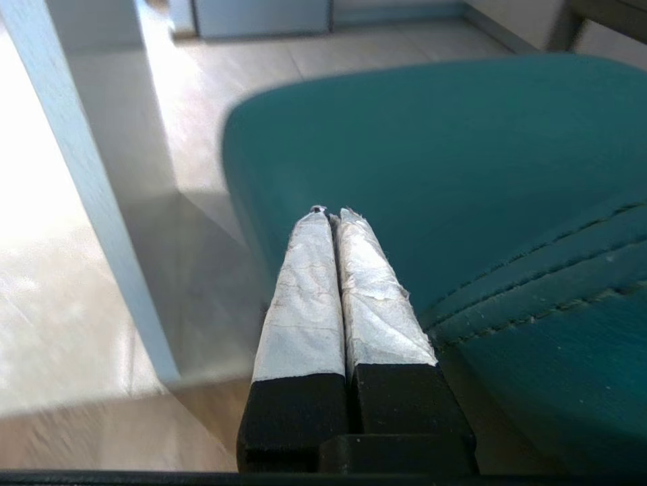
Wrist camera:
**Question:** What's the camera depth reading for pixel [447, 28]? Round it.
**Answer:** 231 centimeters

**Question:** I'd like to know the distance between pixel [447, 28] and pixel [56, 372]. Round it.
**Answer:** 232 centimeters

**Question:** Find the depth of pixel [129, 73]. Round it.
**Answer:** 76 centimeters

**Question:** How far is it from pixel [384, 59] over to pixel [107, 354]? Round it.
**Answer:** 171 centimeters

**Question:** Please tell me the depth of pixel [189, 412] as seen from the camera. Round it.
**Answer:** 82 centimeters

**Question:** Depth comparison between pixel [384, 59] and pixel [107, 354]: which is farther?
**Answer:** pixel [384, 59]

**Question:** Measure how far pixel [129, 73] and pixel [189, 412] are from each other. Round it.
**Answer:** 64 centimeters

